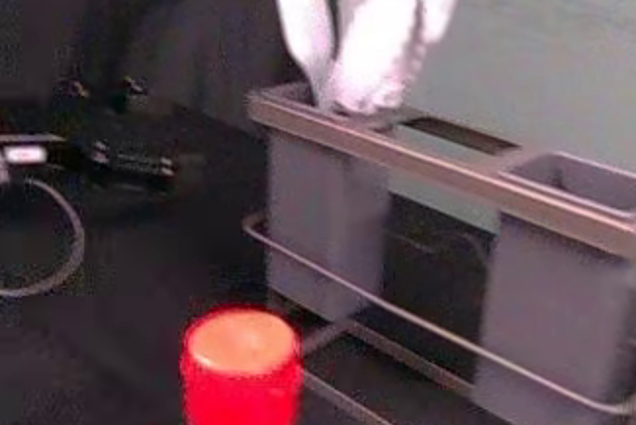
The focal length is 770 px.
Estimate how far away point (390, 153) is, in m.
0.365
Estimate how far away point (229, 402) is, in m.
0.201
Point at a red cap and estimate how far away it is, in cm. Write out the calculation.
Pixel: (241, 351)
Edge pixels: (185, 379), (300, 371)
Apparent size = √((300 - 185)² + (379 - 371)²) = 115 px
True size ≈ 3.1 cm
Depth = focal length × true size / apparent size = 770 × 3.1 / 115 = 20.8 cm
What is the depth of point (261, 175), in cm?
72.0
